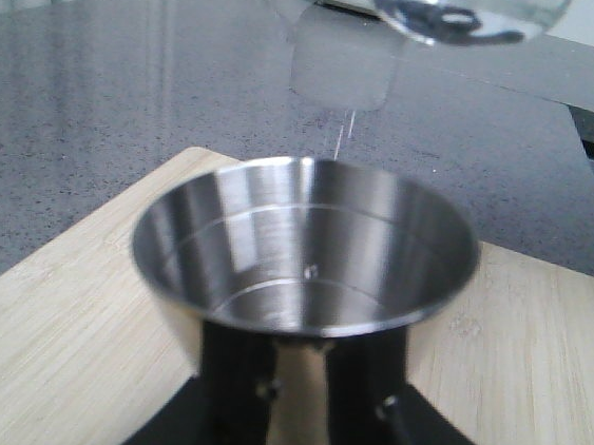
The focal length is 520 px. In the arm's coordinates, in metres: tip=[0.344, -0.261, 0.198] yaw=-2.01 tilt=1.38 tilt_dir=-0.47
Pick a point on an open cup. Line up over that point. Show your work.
Open cup: pixel (307, 256)
Spot straight below the gripper: (296, 372)
Offset right in the picture ≈ -0.001 m
Offset up in the picture ≈ 0.015 m
Picture right, in the arm's axes = (cos(yaw), sin(yaw)) = (cos(-2.01), sin(-2.01)) = (-0.425, -0.905)
Picture up, in the arm's axes = (-sin(yaw), cos(yaw)) = (0.905, -0.425)
Move = offset right · picture right + offset up · picture up = -0.001 · (-0.425, -0.905) + 0.015 · (0.905, -0.425) = (0.014, -0.005) m
New position = tip + move = (0.344, -0.261) + (0.014, -0.005) = (0.358, -0.266) m
Length of the move = √(0.014² + (-0.005)²) = 0.015 m
Lined up already (within 0.02 m)? 0.015 < 0.02, so yes
